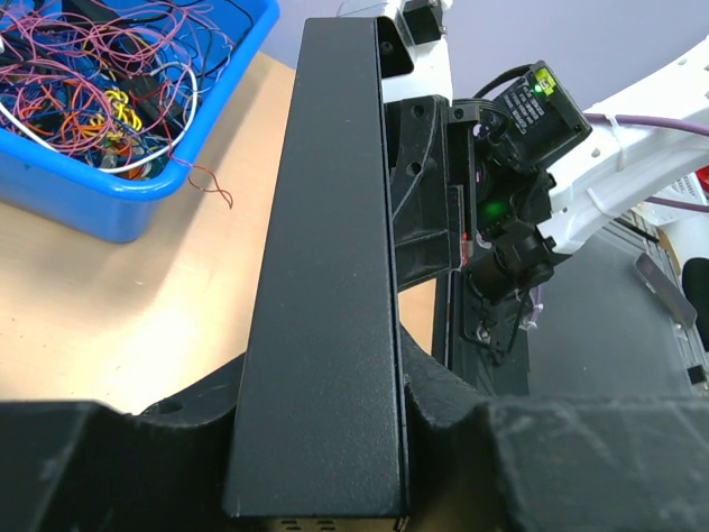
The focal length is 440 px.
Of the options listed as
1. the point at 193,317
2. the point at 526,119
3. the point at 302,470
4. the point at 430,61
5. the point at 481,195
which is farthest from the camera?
the point at 193,317

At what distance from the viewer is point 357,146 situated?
4.28 inches

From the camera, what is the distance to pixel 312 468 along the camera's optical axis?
0.066 m

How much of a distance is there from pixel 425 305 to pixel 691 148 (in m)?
0.322

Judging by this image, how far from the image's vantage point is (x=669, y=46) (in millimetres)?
643

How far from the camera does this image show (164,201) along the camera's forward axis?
0.485 meters

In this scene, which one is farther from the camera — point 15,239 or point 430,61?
point 15,239

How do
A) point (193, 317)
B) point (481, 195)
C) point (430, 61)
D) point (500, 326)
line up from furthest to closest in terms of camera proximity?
point (500, 326), point (193, 317), point (481, 195), point (430, 61)

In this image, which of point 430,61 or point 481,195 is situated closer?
point 430,61

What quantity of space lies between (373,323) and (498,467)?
4.7cm

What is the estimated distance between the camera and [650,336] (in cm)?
78.4

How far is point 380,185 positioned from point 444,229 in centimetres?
16.3

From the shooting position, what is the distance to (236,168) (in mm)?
554

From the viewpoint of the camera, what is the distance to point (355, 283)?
0.083m

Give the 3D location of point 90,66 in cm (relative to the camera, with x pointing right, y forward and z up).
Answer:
(-27.3, 45.4, 20.6)

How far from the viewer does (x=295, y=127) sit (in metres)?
0.114

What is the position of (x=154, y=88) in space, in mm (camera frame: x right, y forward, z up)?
(-220, 485, 196)

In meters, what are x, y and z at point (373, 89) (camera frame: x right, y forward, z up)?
(0.005, 0.125, 0.050)

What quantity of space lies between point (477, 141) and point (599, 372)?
0.525 m

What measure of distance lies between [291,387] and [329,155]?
0.059 m

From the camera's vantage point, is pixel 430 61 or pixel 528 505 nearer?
pixel 528 505

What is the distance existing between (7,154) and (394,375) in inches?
14.11

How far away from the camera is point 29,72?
1.317 ft
